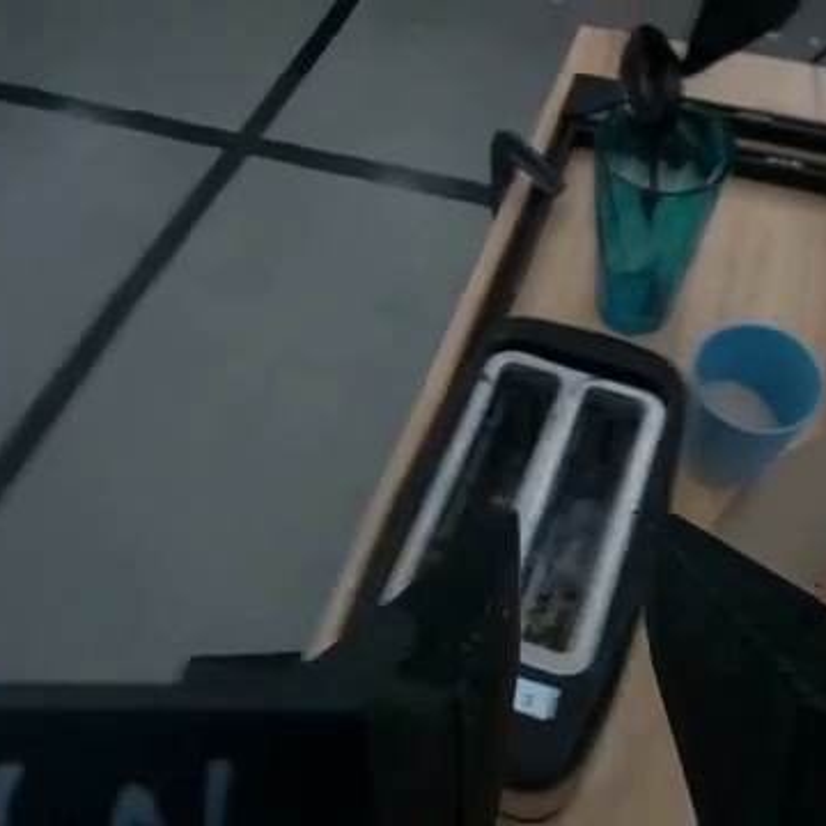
Is the small blue cup sitting left or right of the fingertips? Easy: right.
How far away along the pointing direction is the small blue cup from the gripper fingertips? 36.7 cm forward.
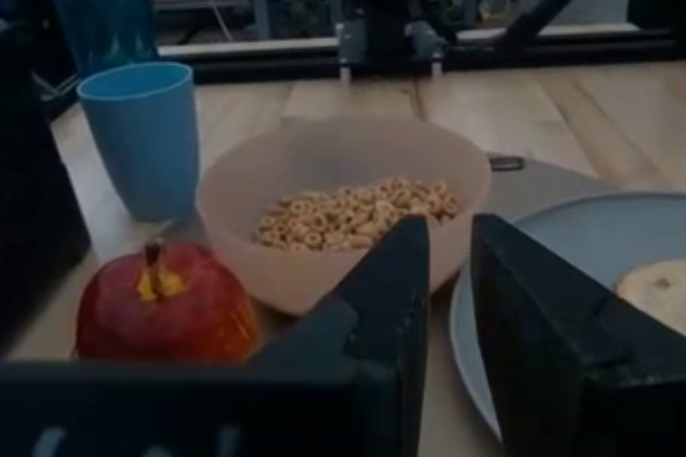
Is the red apple sitting left or right of the fingertips? Easy: left.
How far away along the pointing direction is the red apple from the gripper fingertips? 11.2 cm forward.
